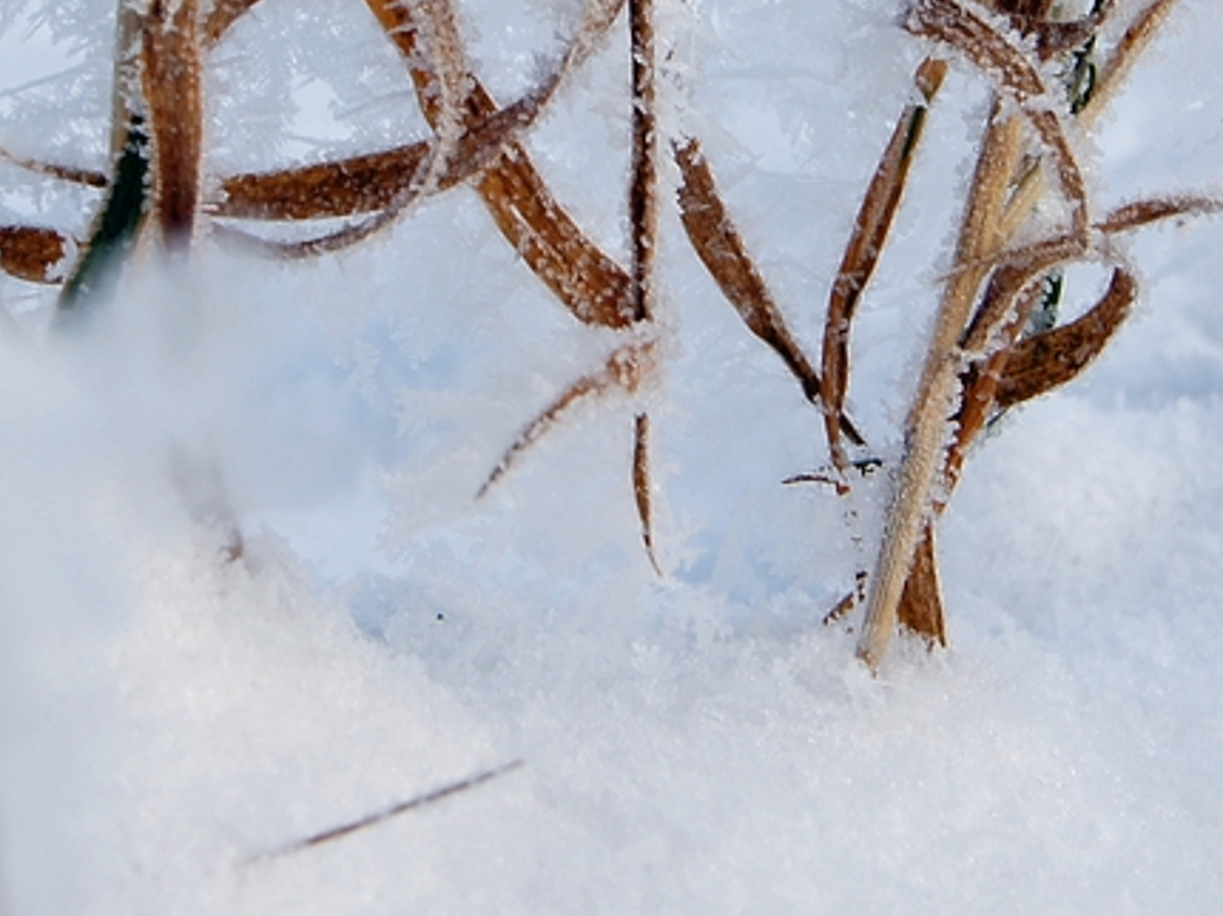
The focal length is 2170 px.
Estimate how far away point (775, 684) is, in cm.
17.7
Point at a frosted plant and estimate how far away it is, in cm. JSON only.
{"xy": [396, 35], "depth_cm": 16.2}
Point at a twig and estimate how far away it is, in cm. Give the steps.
Pixel: (385, 815)
Edges: (246, 866), (524, 760)
Size in the image = √((524 − 246)² + (866 − 760)²) = 298 px
Physical size ≈ 2.1 cm
Depth = focal length × physical size ÷ size in the image = 2170 × 2.1 ÷ 298 = 15.3 cm
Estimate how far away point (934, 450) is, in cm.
17.6
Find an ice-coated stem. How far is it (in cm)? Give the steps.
Pixel: (940, 379)
Edges: (871, 664), (1008, 112)
Size in the image = √((1008 − 871)² + (664 − 112)²) = 569 px
Physical size ≈ 4.6 cm
Depth = focal length × physical size ÷ size in the image = 2170 × 4.6 ÷ 569 = 17.5 cm
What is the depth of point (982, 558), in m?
0.22
